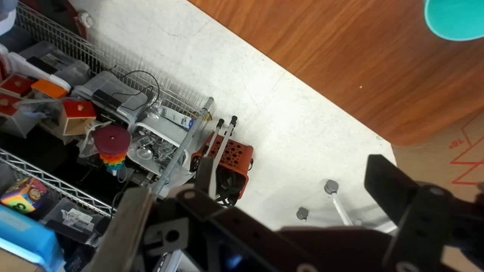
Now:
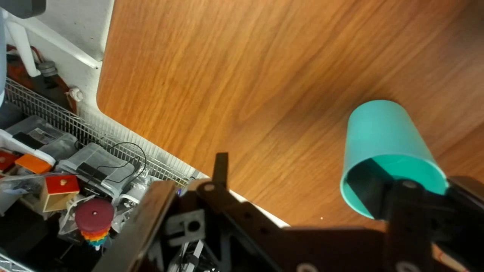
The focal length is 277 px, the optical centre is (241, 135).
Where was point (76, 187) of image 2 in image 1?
[93, 113]
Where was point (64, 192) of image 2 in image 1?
[82, 117]
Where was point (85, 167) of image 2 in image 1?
[100, 94]
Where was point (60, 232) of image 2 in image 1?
[80, 155]
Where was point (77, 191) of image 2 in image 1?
[94, 117]
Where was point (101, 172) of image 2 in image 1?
[116, 100]
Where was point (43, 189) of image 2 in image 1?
[61, 113]
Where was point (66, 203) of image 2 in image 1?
[85, 127]
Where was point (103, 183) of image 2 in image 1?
[118, 109]
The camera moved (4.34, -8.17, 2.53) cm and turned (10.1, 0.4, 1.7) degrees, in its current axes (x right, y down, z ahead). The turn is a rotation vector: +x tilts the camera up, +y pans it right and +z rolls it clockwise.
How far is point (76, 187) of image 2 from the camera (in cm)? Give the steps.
Match in image 1: (93, 113)
Lens distortion: small
With the camera's turn undone = (93, 113) rotated by (-10.1, -0.4, -1.7) degrees = (90, 166)
Shift in y = 166 − 187 = -21 px
Pixels from centre = 166 − 135 = 31 px
Depth = (focal length × move down − pixels from centre × move ahead) ÷ shift = (277 × (-8.17) − 31 × 2.53) ÷ (-21) = (-2263.09 − 78.43) ÷ (-21) = -2341.52 ÷ (-21) = 111.5 cm
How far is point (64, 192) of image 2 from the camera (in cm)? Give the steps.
Match in image 1: (82, 117)
Lens distortion: small
With the camera's turn undone = (82, 117) rotated by (-10.1, -0.4, -1.7) degrees = (79, 171)
Shift in y = 171 − 192 = -21 px
Pixels from centre = 171 − 135 = 36 px
Depth = (focal length × move down − pixels from centre × move ahead) ÷ shift = (277 × (-8.17) − 36 × 2.53) ÷ (-21) = (-2263.09 − 91.08) ÷ (-21) = -2354.17 ÷ (-21) = 112.1 cm
